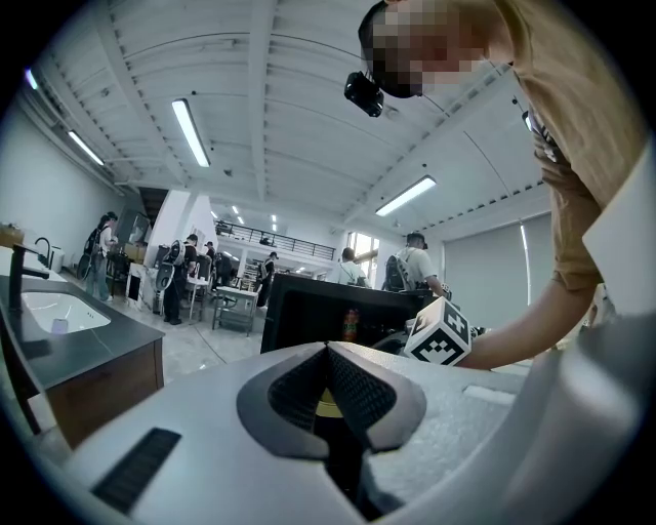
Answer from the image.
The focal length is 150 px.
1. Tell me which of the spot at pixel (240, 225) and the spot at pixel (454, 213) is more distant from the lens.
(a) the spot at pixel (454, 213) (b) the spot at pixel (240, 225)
(b)
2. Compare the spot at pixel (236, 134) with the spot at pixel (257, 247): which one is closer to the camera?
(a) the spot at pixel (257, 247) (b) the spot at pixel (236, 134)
(b)
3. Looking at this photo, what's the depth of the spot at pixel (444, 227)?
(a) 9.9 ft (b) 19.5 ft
(a)
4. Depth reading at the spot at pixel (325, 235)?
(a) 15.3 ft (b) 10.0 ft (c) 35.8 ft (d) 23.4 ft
(a)
